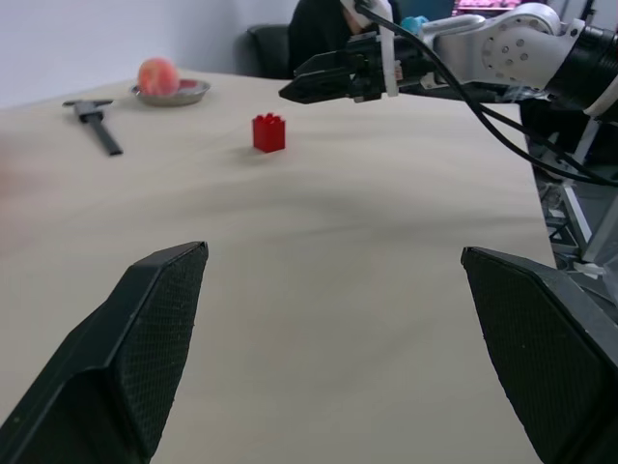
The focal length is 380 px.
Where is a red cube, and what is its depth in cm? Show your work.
Pixel: (268, 128)
Opposite edges: (269, 113), (269, 152)
Apparent size = 152 - 113 = 39 px
Real size: about 4.8 cm
Distance = focal length * real size / apparent size = 380 * 4.8 / 39 = 46.8 cm
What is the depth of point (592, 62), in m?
0.298
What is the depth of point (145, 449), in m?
0.065
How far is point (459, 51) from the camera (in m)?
0.340
